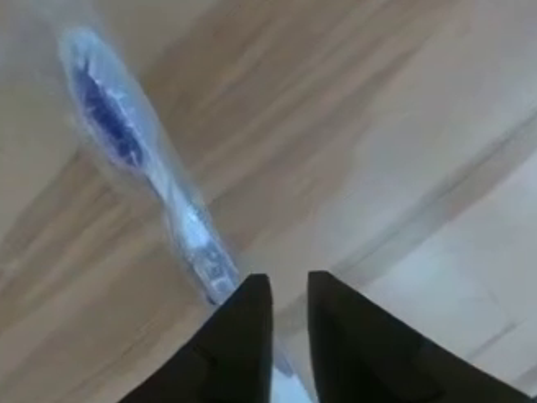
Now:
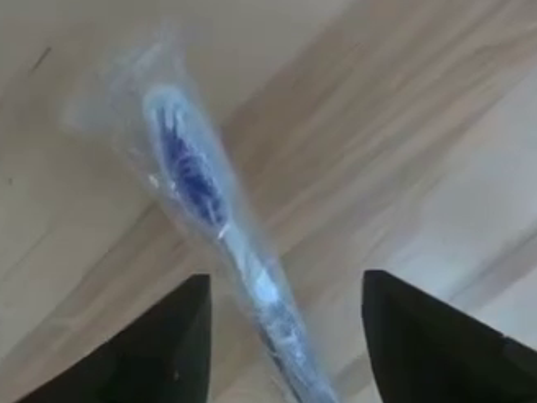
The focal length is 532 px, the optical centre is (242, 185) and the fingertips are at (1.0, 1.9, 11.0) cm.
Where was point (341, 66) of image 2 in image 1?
[265, 9]
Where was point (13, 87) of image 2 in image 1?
out of view
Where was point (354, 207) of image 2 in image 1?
[284, 151]
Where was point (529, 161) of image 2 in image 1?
[457, 104]
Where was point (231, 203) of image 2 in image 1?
[155, 146]
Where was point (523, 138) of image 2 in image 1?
[449, 82]
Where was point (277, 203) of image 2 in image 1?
[205, 148]
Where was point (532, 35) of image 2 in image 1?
out of view
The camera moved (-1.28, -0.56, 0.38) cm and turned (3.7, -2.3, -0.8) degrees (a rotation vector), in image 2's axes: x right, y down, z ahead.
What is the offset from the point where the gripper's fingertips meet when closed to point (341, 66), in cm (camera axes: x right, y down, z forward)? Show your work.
Same point in image 1: (265, 9)
Lens distortion: small
Corrected for the turn = (265, 9) rotated by (-3.7, 2.3, 0.8) degrees = (288, 46)
Shift in x = 288 - 341 = -53 px
Pixels from centre = 288 - 242 = 46 px
Depth = (focal length × move right - pixels from centre × move ahead) / shift = (532 × (-1.28) - 46 × 0.38) / (-53) = (-680.96 - 17.48) / (-53) = -698.44 / (-53) = 13.2 cm
Right of the camera = (x - centre x) × depth / focal length = (341 - 242) × 13.2 / 532 = 2.5 cm
Down from the camera = (y - centre y) × depth / focal length = (66 - 185) × 13.2 / 532 = -3.0 cm
Offset = (right, down, depth) - fingertips = (2.5, -3.0, 13.2) - (1.0, 1.9, 11.0) = (1.5, -4.9, 2.2) cm
Between the fingers? no
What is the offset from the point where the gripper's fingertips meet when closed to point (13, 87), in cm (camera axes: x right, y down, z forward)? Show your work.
Same point in image 1: out of view, so can't triangulate
Depth ≈ 11.4 cm
Right of the camera = (x - centre x) × depth / focal length = (13 - 242) × 11.4 / 532 = -4.9 cm
Down from the camera = (y - centre y) × depth / focal length = (87 - 185) × 11.4 / 532 = -2.1 cm
Offset = (right, down, depth) - fingertips = (-4.9, -2.1, 11.4) - (1.0, 1.9, 11.0) = (-5.9, -4.0, 0.4) cm
Between the fingers? no
